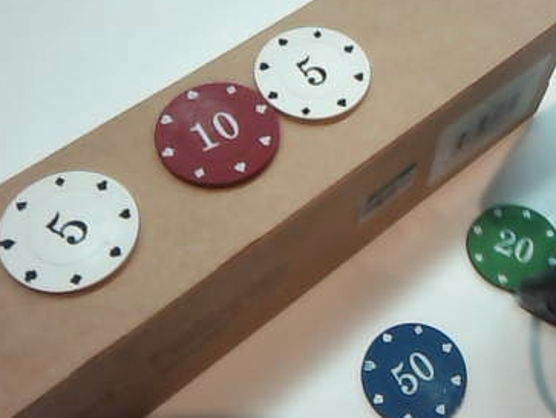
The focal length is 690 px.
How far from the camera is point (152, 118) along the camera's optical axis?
0.742 feet

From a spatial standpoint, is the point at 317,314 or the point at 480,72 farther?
the point at 317,314

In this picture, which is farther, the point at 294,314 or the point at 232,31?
the point at 232,31

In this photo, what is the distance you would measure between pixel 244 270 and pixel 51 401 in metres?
0.062

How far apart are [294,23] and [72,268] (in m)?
0.110

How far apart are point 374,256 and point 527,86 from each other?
0.091 meters

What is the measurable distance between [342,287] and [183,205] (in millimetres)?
83

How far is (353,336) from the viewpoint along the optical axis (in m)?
0.258

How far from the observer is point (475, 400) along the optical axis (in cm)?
24.5

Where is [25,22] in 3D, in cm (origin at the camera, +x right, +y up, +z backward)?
(-11.4, 8.5, -33.3)

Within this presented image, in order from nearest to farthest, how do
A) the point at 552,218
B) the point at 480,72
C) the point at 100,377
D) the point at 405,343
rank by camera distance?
the point at 100,377
the point at 480,72
the point at 405,343
the point at 552,218

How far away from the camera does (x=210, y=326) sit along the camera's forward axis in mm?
229

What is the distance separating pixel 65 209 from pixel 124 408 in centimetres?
6.7

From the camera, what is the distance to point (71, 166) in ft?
0.717

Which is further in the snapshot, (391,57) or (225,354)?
(225,354)

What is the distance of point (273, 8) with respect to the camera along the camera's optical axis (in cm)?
33.3

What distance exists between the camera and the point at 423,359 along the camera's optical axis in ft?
0.823

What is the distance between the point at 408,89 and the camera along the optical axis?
22.8 cm

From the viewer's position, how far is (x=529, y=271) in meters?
0.265

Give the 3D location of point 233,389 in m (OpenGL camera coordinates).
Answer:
(-0.015, -0.064, -0.251)

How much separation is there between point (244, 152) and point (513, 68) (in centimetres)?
10.4

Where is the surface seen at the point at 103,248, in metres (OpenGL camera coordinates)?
(-0.049, -0.011, -0.203)

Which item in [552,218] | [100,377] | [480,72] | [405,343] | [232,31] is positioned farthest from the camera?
[232,31]
